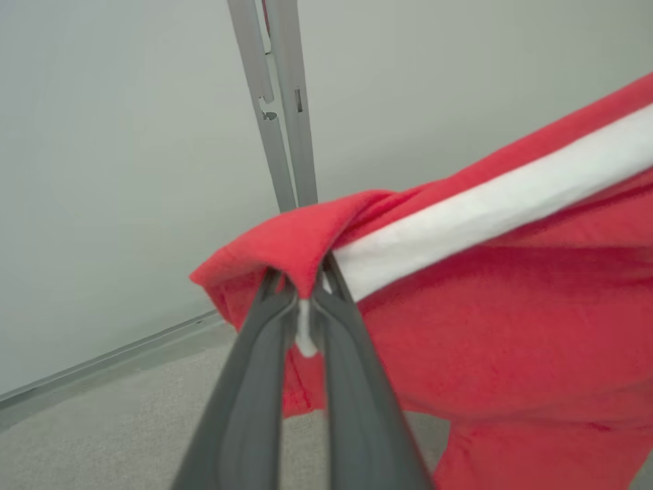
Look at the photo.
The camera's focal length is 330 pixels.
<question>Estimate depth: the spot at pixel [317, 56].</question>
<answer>43.7 cm</answer>
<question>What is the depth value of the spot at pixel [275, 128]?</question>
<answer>48.6 cm</answer>
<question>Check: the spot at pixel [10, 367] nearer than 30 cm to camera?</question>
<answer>no</answer>
